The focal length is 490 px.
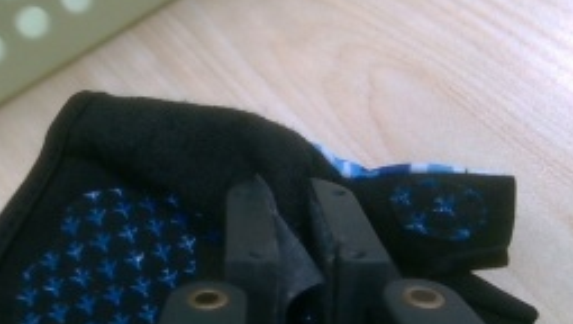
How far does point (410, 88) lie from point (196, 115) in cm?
7.5

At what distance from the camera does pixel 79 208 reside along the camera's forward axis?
0.337 ft

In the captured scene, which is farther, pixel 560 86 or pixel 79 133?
pixel 560 86

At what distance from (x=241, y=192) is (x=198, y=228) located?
0.01m

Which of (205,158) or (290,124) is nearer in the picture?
(205,158)

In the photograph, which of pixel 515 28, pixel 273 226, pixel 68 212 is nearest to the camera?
pixel 273 226

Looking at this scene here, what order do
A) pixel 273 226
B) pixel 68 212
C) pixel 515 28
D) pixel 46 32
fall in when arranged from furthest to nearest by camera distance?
pixel 515 28, pixel 46 32, pixel 68 212, pixel 273 226

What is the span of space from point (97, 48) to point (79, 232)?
0.276 ft

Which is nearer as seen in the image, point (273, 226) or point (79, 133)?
point (273, 226)

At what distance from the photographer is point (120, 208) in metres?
0.10

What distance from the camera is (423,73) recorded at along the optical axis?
157mm

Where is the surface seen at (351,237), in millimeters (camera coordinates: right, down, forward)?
(10, 12, 77)

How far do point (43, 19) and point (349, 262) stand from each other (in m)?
0.12

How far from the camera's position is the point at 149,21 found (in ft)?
0.55

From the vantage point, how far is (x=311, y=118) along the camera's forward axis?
0.486 feet

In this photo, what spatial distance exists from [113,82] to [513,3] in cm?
13.5

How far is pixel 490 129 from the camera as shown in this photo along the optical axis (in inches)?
5.80

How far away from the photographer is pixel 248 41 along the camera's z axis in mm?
163

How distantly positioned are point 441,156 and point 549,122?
34mm

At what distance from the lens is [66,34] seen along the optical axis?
0.15 meters

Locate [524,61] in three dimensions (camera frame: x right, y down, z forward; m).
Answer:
(0.073, -0.031, 0.160)

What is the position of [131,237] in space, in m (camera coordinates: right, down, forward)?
(-0.032, 0.015, 0.097)

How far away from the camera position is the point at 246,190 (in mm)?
93
